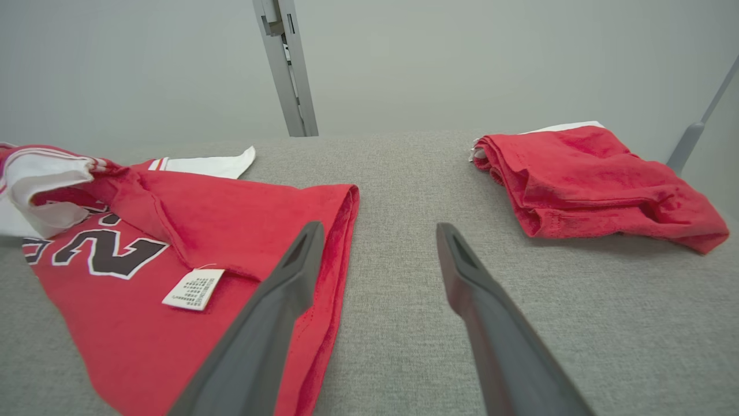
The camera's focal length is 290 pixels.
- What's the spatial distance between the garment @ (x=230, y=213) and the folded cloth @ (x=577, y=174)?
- 272 mm
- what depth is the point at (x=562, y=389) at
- 53 mm
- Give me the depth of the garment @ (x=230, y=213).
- 238 mm
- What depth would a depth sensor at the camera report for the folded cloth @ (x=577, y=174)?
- 205 mm
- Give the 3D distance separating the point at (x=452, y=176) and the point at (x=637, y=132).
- 724 mm
